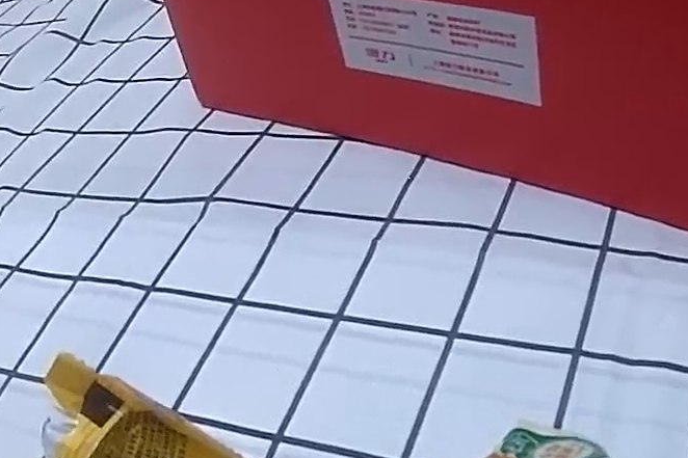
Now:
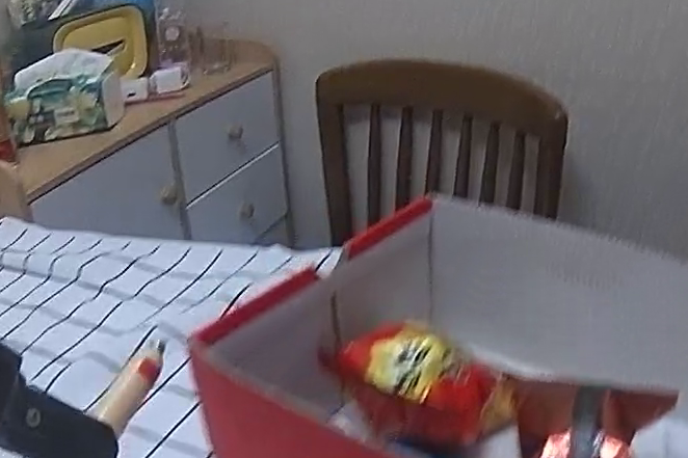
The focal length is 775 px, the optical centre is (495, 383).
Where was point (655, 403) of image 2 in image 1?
out of view
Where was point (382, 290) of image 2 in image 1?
out of view
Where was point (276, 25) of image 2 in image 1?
out of view
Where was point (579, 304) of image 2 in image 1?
out of view
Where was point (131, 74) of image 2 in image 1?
out of view
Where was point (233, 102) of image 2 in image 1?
out of view
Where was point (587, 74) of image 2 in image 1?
out of view
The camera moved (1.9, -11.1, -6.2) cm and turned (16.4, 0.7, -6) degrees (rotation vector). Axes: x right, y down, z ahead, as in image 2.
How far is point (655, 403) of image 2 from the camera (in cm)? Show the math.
Match in image 1: out of view, so can't triangulate
Depth ≈ 39.0 cm
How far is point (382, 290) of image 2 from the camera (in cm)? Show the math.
Match in image 1: out of view, so can't triangulate
Depth ≈ 48.3 cm
